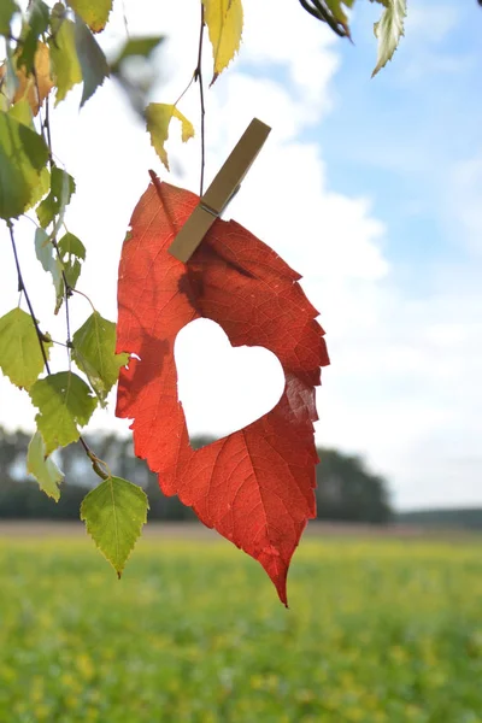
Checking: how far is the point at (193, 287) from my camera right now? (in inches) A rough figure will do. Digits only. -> 21
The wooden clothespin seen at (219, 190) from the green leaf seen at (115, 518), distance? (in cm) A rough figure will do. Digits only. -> 15
